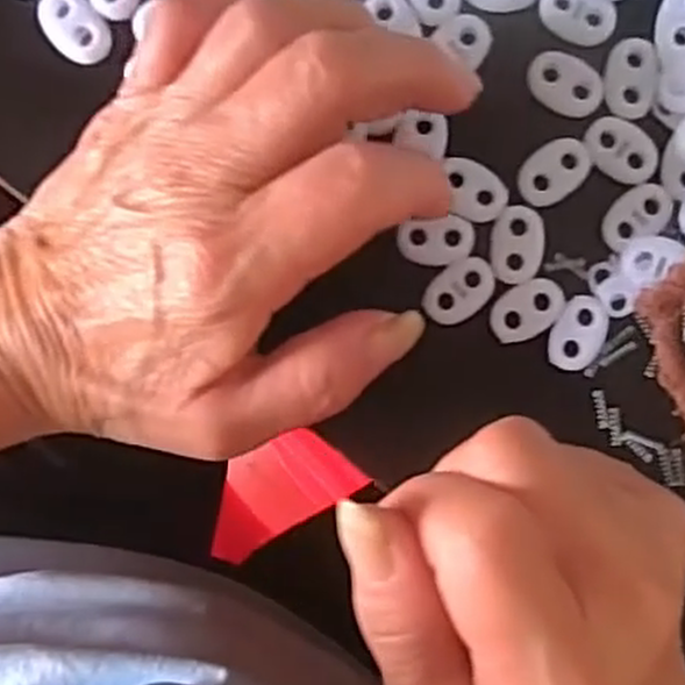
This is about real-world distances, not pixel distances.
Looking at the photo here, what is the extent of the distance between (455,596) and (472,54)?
0.17 metres

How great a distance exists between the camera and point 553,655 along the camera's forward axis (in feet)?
0.60

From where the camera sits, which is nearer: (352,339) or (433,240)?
(352,339)

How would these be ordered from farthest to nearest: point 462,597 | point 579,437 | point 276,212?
point 579,437, point 276,212, point 462,597

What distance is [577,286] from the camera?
0.28 meters

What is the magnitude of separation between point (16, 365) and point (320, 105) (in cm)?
10.4

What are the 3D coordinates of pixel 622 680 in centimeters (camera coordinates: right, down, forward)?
(5.9, 7.1, 18.7)

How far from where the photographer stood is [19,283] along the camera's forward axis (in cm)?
25.9

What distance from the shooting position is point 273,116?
9.00 inches

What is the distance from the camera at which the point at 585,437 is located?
27.5cm

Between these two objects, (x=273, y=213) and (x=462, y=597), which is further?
(x=273, y=213)

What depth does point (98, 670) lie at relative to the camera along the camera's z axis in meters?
0.33

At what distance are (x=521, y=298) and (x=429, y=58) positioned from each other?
0.07m

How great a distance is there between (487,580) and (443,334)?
109 millimetres

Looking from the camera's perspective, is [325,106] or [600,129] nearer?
[325,106]

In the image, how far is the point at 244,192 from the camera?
0.759 feet

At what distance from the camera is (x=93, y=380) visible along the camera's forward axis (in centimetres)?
25.2

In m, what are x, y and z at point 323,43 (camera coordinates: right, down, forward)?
(-0.004, -0.069, 0.226)

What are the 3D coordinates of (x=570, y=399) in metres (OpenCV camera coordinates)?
(0.069, 0.017, 0.277)

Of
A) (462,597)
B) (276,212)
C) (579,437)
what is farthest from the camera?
(579,437)

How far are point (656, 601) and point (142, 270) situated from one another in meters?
0.14

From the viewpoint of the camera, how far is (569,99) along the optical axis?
0.917 ft

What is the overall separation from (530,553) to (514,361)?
0.329ft
